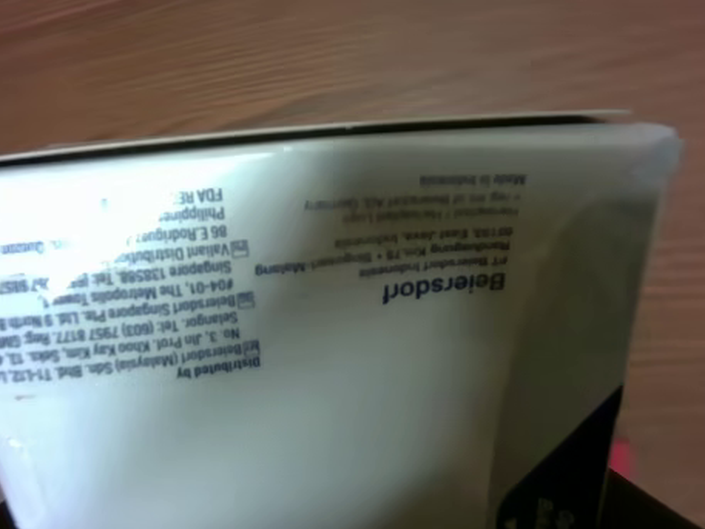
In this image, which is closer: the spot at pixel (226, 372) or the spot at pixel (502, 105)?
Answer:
the spot at pixel (226, 372)
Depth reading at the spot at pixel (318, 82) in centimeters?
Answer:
approximately 33.5 cm
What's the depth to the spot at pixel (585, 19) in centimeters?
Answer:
approximately 31.0 cm
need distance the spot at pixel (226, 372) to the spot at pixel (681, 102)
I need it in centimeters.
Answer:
approximately 34.1 cm
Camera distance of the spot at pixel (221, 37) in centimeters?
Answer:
approximately 34.5 cm
